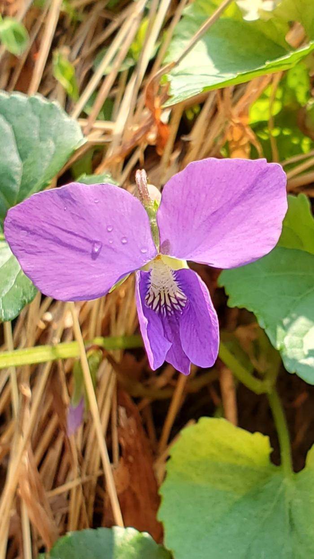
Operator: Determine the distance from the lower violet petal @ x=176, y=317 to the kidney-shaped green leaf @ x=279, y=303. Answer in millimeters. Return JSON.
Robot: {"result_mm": 19}
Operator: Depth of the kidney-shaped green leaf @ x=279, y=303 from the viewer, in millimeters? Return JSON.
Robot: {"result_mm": 108}
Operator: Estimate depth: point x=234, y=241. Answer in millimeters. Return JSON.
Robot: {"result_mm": 86}
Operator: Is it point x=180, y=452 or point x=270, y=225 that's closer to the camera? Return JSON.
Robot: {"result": "point x=270, y=225"}
